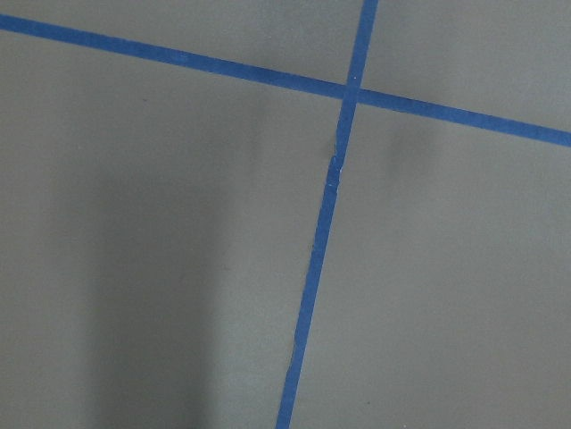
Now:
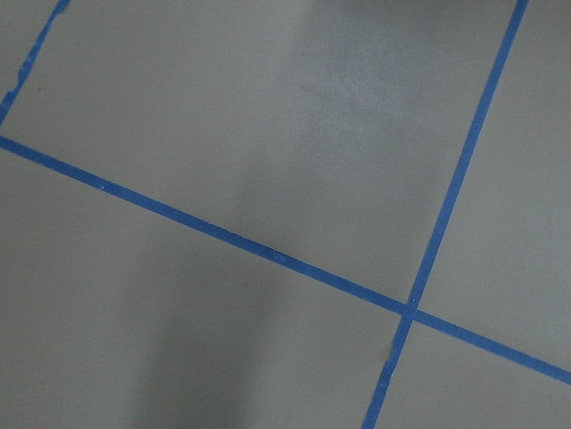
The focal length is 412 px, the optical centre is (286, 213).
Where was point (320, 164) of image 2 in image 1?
out of view
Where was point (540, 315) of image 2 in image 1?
[510, 68]
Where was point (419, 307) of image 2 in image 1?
[362, 85]
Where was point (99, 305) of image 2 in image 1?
out of view
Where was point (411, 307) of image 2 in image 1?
[353, 86]
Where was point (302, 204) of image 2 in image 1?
out of view
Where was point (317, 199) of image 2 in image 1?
out of view
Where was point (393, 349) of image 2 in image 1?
[338, 142]
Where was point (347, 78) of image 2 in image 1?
out of view
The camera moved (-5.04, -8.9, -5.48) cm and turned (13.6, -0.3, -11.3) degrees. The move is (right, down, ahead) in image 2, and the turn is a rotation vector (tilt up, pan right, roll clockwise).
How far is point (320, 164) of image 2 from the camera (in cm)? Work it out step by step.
Match in image 1: out of view, so can't triangulate
Depth by eye: about 37.4 cm
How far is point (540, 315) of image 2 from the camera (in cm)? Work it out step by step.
Match in image 1: (510, 68)
Lens distortion: small
Corrected for the turn = (510, 68) rotated by (-13.6, 0.3, 11.3) degrees = (518, 215)
Shift in y = 215 - 315 = -100 px
Pixels from centre = 215 - 213 = 2 px
Depth = (focal length * move down - pixels from centre * move ahead) / shift = (412 * (-8.9) - 2 * (-5.48)) / (-100) = (-3666.8 - (-10.96)) / (-100) = -3655.84 / (-100) = 36.6 cm
